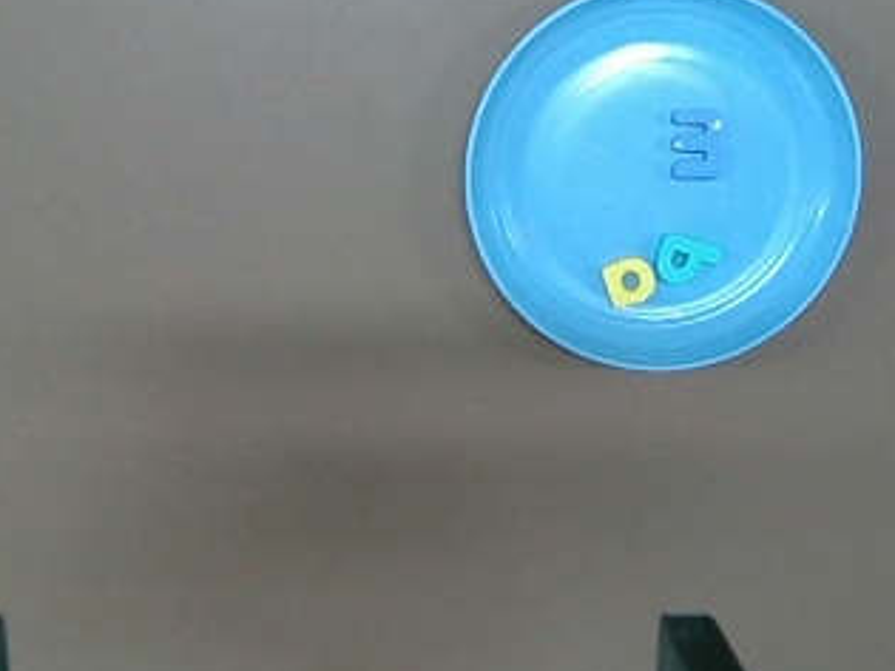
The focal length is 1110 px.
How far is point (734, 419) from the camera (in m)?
0.588
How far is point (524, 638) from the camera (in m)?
0.606
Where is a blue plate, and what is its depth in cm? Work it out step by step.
Pixel: (666, 166)
Endpoints: (467, 173), (859, 173)
Size in pixels = 859 - 467 = 392 px
Actual size ≈ 19.5 cm
Distance = focal length · actual size / size in pixels = 1110 · 19.5 / 392 = 55.2 cm
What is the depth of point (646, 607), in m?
0.602
